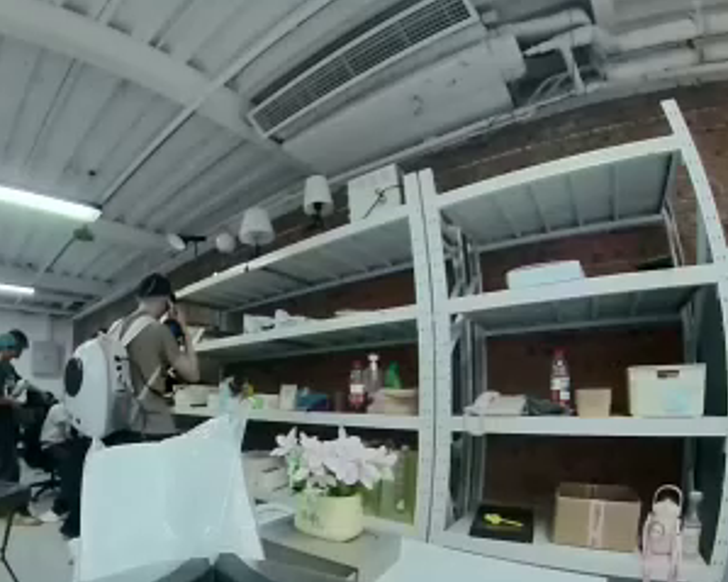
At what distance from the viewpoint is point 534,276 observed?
132.6 centimetres

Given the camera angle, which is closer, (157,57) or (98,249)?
(157,57)

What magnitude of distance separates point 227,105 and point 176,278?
2054mm

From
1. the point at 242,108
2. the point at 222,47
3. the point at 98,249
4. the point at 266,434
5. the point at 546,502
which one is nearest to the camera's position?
the point at 546,502

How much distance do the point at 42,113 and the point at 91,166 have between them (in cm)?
65.3

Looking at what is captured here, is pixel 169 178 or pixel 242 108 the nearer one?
pixel 242 108

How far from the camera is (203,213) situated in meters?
3.344

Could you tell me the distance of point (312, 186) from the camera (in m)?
1.990

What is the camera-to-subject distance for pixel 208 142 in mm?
2452

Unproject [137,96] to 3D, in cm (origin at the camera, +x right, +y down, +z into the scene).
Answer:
(-122.6, -125.8, 189.7)

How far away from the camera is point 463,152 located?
2.283 meters

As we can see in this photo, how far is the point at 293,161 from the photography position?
258.2 cm

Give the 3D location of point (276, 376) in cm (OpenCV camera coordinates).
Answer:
(-60.4, 60.2, 256.1)

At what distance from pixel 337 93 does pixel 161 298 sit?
136.7 cm

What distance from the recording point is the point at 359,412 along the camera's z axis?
61.98 inches

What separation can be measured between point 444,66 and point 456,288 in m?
1.056

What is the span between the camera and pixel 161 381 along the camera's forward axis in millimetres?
1467

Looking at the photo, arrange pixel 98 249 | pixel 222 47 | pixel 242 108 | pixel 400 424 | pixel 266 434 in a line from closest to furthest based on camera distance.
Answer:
1. pixel 400 424
2. pixel 222 47
3. pixel 242 108
4. pixel 266 434
5. pixel 98 249

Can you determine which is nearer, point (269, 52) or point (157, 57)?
point (157, 57)

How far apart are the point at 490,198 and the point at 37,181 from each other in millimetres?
3145

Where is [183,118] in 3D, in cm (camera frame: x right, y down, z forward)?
(-93.6, -104.2, 192.6)

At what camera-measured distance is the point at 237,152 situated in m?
2.623

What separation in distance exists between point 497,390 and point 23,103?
3.132m
